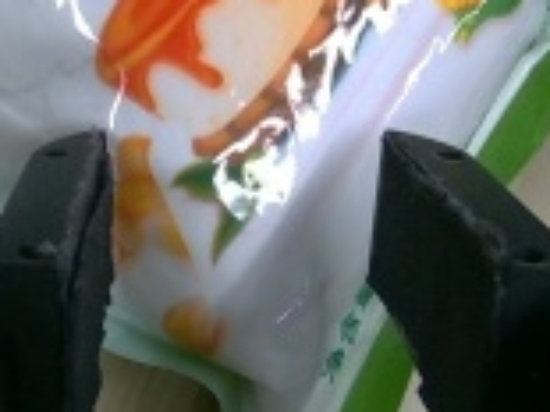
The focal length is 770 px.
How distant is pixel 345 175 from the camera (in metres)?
0.10

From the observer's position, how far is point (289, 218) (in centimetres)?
9.5

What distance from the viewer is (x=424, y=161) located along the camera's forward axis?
3.56 inches

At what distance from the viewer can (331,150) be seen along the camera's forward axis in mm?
96

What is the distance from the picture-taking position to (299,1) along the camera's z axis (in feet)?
0.32

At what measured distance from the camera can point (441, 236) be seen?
0.273 feet

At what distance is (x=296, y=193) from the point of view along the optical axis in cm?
9.5

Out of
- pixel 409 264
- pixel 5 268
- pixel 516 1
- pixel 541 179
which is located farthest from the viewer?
pixel 541 179

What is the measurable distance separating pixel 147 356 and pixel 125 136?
0.110 ft

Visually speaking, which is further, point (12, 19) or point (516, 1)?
point (516, 1)

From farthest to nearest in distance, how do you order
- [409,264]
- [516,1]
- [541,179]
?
[541,179] → [516,1] → [409,264]

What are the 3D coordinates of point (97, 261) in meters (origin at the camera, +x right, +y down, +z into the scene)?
(-0.020, 0.006, 0.083)

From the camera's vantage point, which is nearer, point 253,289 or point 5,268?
point 5,268

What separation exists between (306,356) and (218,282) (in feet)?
0.05

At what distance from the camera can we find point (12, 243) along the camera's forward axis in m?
0.07

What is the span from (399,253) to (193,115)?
29 millimetres

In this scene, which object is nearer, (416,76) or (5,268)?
(5,268)

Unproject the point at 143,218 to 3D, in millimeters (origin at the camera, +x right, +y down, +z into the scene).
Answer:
(-16, 1, 94)

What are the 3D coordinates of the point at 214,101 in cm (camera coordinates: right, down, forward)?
(-0.7, -1.3, 9.3)

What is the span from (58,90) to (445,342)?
54mm

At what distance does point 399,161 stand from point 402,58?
0.72 inches

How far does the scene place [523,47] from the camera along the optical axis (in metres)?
0.13
